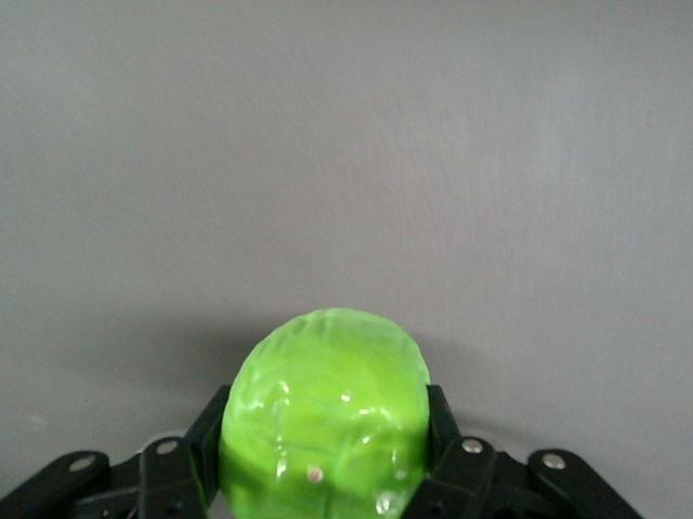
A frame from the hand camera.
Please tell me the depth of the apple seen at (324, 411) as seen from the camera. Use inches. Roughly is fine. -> ~5 in
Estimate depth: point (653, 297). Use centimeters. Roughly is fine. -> ~20 cm
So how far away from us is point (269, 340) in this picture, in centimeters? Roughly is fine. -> ~14 cm
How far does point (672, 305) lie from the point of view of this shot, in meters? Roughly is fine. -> ~0.20 m
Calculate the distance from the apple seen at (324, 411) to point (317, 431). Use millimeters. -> ~6 mm
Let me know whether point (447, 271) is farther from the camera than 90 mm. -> Yep
